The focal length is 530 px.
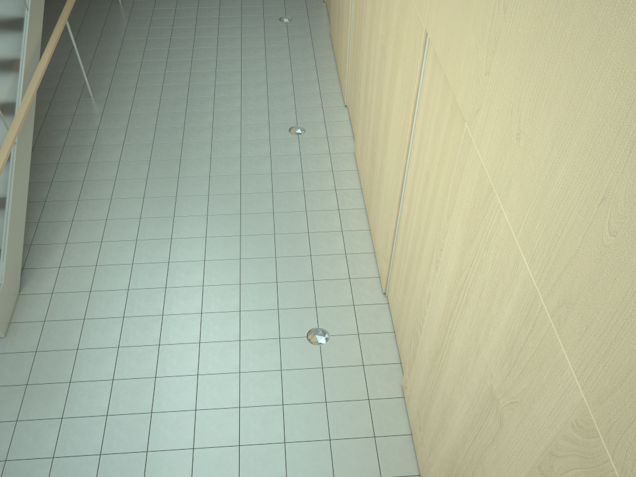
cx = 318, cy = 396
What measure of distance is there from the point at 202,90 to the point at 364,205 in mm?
2917

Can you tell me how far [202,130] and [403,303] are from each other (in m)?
3.65

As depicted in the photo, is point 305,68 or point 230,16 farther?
point 230,16

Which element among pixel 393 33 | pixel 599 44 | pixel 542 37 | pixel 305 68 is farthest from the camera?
pixel 305 68

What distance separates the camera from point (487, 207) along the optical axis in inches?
85.1

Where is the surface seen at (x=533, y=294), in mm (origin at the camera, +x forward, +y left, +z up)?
(1809, -740, 349)

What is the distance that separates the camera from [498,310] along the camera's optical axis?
212 centimetres

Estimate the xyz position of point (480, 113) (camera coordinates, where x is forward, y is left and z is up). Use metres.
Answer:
(2.18, -0.67, 1.17)

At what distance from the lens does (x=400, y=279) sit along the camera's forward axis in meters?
3.99

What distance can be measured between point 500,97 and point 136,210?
411 cm

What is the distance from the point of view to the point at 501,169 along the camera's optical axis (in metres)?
2.01

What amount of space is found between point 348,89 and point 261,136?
119 cm

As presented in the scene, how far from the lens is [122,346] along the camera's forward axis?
13.9 feet

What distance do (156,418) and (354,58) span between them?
4.40m

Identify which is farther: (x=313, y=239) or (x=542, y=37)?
(x=313, y=239)

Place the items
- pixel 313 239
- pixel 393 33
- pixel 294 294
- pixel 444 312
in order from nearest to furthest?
pixel 444 312 < pixel 393 33 < pixel 294 294 < pixel 313 239

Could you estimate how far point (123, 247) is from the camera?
4891 millimetres

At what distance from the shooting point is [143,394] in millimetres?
3983

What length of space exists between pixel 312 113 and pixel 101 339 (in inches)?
151

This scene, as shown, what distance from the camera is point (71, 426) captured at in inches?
150

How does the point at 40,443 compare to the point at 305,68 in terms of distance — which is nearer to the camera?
the point at 40,443

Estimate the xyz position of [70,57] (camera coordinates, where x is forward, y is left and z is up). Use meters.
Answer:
(6.93, 3.25, 4.45)

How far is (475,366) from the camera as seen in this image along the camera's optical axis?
242cm
